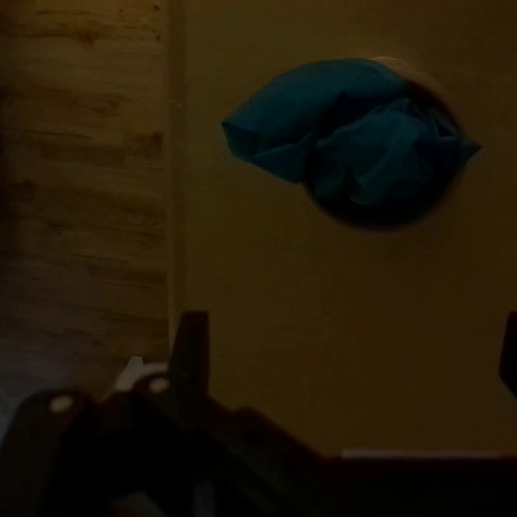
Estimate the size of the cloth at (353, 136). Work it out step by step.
Real size ≈ 12.9 cm
Edges: (266, 85), (445, 190)
Size in the image = sqrt((445 - 266)^2 + (190 - 85)^2) = 208 px
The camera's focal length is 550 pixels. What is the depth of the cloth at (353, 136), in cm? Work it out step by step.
Distance from the camera = focal length * real size / size in the image = 550 * 12.9 / 208 = 34.1 cm
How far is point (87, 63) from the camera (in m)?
1.26
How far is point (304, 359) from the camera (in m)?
0.61
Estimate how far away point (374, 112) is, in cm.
31.1
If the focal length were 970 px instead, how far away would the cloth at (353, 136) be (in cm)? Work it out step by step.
Distance from the camera = focal length * real size / size in the image = 970 * 12.9 / 208 = 60.2 cm
